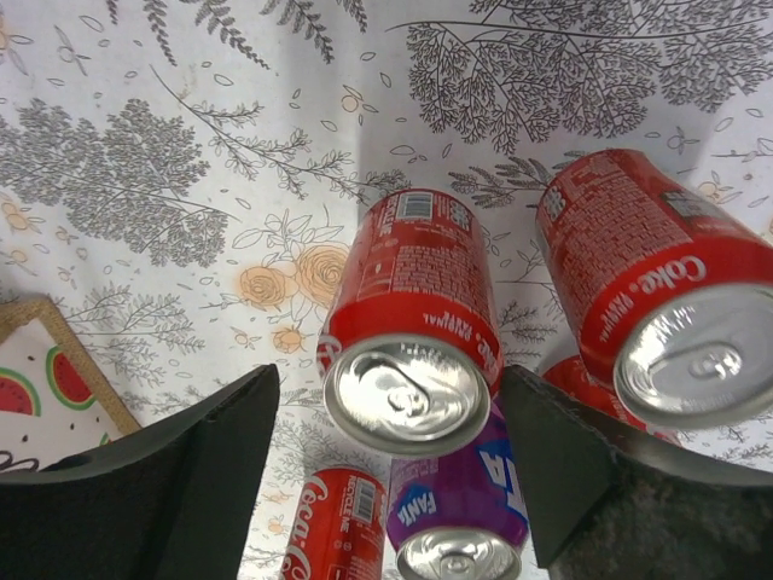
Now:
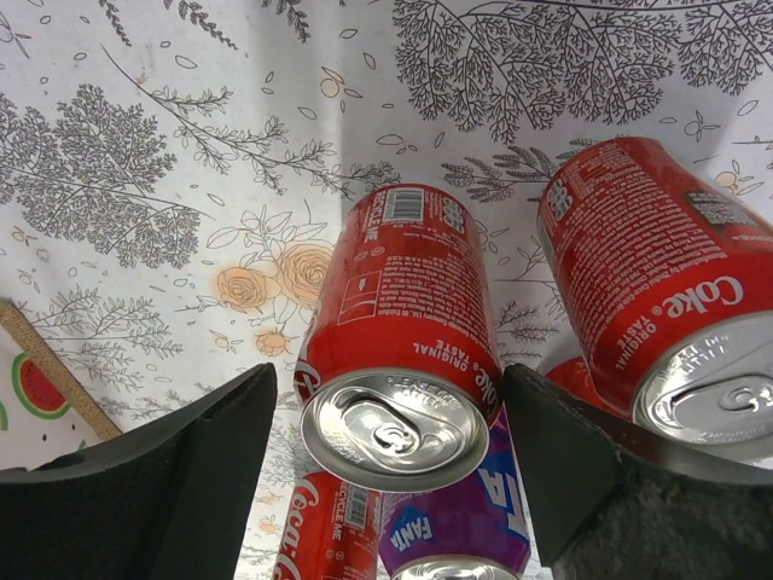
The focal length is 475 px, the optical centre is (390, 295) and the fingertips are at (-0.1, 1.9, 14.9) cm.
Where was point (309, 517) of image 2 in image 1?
[318, 511]
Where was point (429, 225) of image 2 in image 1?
[437, 222]
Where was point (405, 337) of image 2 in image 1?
[416, 309]
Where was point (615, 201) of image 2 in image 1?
[601, 201]
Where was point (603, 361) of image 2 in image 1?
[589, 337]
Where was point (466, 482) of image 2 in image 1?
[470, 463]
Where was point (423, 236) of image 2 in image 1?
[432, 230]
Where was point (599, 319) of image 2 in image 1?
[586, 299]
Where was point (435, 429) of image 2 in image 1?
[442, 394]
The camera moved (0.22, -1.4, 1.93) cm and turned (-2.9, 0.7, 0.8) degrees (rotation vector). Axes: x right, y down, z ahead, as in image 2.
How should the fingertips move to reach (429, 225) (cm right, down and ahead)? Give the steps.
Match in image 1: (437, 222)
Lens distortion: small
With the camera's turn undone = (437, 222) rotated by (2.9, -0.7, -0.8) degrees = (430, 197)
Shift in y = 197 − 225 = -28 px
Pixels from centre = 197 − 295 = -98 px
Depth = (focal length × move down − pixels from centre × move ahead) ÷ shift = (475 × (-1.4) − (-98) × 1.93) ÷ (-28) = (-665 − (-189.14)) ÷ (-28) = -475.86 ÷ (-28) = 17.0 cm
Right of the camera = (x − centre x) × depth ÷ focal length = (429 − 390) × 17.0 ÷ 475 = 1.4 cm
Down from the camera = (y − centre y) × depth ÷ focal length = (225 − 295) × 17.0 ÷ 475 = -2.5 cm
From the fingertips = (right, down, depth) − fingertips = (1.4, -2.5, 17.0) − (-0.1, 1.9, 14.9) = (1.5, -4.4, 2.1) cm
Between the fingers? no
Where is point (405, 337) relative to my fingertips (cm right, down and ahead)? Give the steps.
Match in image 1: (416, 309)
Lens distortion: small
With the camera's turn undone = (416, 309) rotated by (2.9, -0.7, -0.8) degrees = (410, 285)
Shift in y = 285 − 337 = -52 px
Pixels from centre = 285 − 295 = -10 px
Depth = (focal length × move down − pixels from centre × move ahead) ÷ shift = (475 × (-1.4) − (-10) × 1.93) ÷ (-52) = (-665 − (-19.3)) ÷ (-52) = -645.7 ÷ (-52) = 12.4 cm
Right of the camera = (x − centre x) × depth ÷ focal length = (405 − 390) × 12.4 ÷ 475 = 0.4 cm
Down from the camera = (y − centre y) × depth ÷ focal length = (337 − 295) × 12.4 ÷ 475 = 1.1 cm
From the fingertips = (right, down, depth) − fingertips = (0.4, 1.1, 12.4) − (-0.1, 1.9, 14.9) = (0.5, -0.8, -2.5) cm
Between the fingers? no
